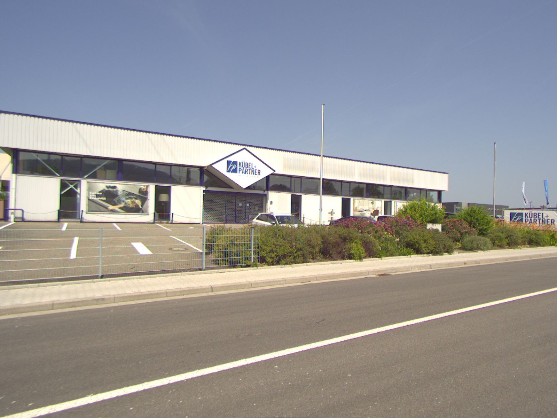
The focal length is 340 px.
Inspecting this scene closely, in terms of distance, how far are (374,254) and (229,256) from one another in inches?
221

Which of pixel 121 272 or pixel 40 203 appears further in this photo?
pixel 40 203

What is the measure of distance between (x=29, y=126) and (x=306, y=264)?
69.2 feet

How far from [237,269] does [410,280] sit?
15.2 ft

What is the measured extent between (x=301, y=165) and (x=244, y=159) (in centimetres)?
630

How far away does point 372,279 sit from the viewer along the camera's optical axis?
9034 millimetres

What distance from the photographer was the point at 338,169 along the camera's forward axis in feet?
111

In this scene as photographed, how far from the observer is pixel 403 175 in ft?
127

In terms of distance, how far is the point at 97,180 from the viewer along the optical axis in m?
24.1

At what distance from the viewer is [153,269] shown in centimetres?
914

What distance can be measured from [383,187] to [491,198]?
22.4 meters

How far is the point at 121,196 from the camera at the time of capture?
24818 millimetres

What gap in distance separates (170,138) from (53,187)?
8.36m

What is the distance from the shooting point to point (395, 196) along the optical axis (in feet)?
128

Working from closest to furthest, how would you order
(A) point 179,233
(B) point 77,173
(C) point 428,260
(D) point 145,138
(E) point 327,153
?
(C) point 428,260, (A) point 179,233, (D) point 145,138, (B) point 77,173, (E) point 327,153

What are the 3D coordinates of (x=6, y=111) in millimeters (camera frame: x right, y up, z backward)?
(-16696, 5707, -21227)

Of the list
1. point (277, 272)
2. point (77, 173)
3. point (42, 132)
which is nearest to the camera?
point (277, 272)

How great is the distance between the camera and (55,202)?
22922 millimetres

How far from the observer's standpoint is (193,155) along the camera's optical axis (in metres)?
26.9

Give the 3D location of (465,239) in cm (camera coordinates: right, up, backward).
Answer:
(905, -142, -1644)

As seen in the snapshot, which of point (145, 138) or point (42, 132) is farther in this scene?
point (145, 138)

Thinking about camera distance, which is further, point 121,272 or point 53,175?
point 53,175

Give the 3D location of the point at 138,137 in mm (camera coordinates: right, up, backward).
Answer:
(-10165, 4987, -24956)
